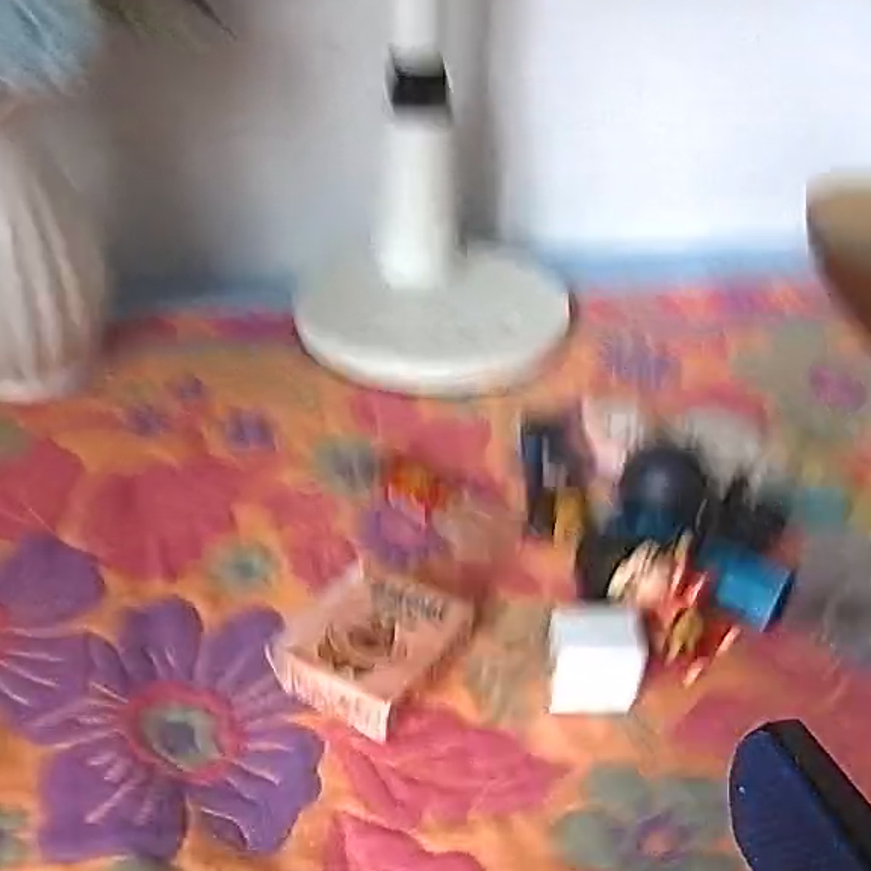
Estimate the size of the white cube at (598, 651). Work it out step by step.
Real span ≈ 3.7 cm
Endpoints: (598, 605), (598, 714)
Apparent span = 714 − 605 = 109 px
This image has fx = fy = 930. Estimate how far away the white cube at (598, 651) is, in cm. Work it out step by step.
Distance from the camera = focal length × real span / apparent span = 930 × 3.7 / 109 = 31.6 cm
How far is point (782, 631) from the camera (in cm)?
32.3
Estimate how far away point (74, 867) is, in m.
0.25
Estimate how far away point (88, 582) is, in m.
0.35
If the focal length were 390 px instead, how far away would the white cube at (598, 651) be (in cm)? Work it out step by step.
Distance from the camera = focal length × real span / apparent span = 390 × 3.7 / 109 = 13.2 cm
